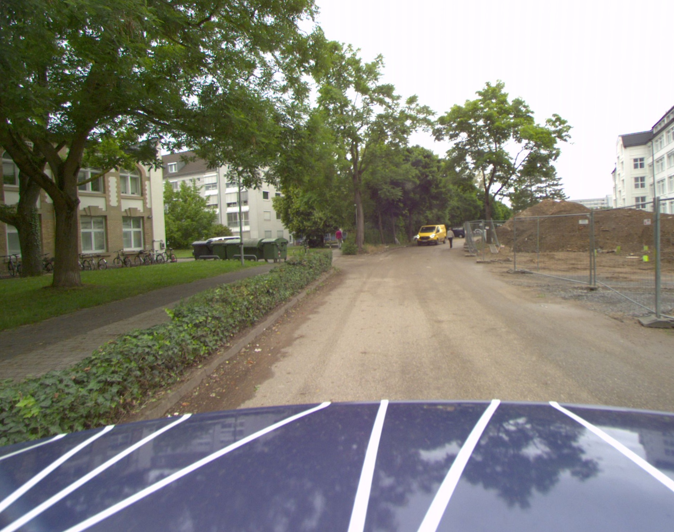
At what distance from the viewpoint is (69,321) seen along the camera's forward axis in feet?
24.5

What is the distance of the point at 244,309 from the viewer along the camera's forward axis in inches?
210

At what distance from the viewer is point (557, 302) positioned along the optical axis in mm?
7130

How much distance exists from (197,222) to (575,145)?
3767 centimetres

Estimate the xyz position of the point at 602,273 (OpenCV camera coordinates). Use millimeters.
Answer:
(9199, 301, 10169)

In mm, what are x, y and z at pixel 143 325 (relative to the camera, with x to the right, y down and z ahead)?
(-3422, 1034, 6703)

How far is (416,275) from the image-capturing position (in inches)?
498

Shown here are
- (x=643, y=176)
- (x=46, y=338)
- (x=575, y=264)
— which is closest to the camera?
(x=46, y=338)

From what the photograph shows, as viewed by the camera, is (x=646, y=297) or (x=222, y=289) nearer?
(x=646, y=297)

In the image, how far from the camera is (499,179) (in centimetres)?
2261

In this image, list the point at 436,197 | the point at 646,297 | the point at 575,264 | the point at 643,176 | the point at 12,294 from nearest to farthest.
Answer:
1. the point at 646,297
2. the point at 12,294
3. the point at 575,264
4. the point at 436,197
5. the point at 643,176

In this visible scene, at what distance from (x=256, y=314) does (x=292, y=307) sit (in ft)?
6.14

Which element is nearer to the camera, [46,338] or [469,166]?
[46,338]

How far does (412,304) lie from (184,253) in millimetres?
35308

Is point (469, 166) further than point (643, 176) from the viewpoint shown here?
No

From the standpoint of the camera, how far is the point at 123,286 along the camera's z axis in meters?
12.4

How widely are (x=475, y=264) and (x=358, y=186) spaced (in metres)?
10.1

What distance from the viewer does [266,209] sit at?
173 feet

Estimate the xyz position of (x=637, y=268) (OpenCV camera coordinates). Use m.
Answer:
(11.11, 0.14, 10.68)

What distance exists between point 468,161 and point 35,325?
2567 cm

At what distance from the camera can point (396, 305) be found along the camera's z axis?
776 cm

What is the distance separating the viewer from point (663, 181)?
1968 inches

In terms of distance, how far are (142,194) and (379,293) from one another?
21.2m
